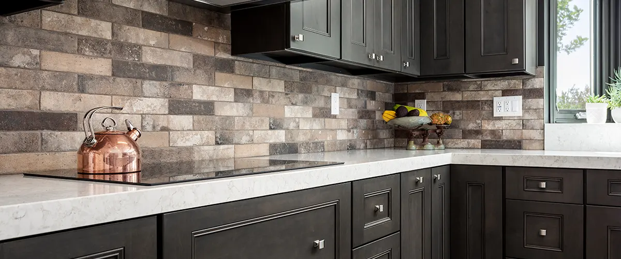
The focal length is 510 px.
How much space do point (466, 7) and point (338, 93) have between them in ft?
3.20

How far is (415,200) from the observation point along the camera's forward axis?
2.45 m

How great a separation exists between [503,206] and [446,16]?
1251 mm

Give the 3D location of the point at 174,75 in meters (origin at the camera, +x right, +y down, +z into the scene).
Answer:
(-0.53, -0.21, 2.01)

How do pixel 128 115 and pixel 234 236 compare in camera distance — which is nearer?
pixel 234 236

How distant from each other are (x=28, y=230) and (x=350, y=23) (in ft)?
6.04

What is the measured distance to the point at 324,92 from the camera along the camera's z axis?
2.93m

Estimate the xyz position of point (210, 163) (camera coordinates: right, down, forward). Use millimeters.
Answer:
(-362, 124, 1855)

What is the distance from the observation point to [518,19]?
3.01m

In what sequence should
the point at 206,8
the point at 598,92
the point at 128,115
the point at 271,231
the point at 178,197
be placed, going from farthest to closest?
the point at 598,92
the point at 206,8
the point at 128,115
the point at 271,231
the point at 178,197

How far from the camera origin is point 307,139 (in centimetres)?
277

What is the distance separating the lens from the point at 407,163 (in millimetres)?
2334

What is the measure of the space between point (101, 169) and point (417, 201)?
1.54 metres

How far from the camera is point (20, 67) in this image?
4.99ft

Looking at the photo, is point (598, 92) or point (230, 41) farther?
point (598, 92)

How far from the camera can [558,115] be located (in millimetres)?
3342

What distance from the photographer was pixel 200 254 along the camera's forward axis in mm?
1259

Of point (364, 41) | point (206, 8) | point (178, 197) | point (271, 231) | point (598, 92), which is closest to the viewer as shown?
point (178, 197)

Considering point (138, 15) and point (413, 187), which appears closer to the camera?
point (138, 15)

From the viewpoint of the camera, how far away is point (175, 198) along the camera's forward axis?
1180 millimetres

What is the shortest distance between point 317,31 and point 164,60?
670 mm

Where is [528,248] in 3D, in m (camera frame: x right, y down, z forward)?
(1.15, 0.63, 2.71)

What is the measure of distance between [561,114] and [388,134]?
113 centimetres
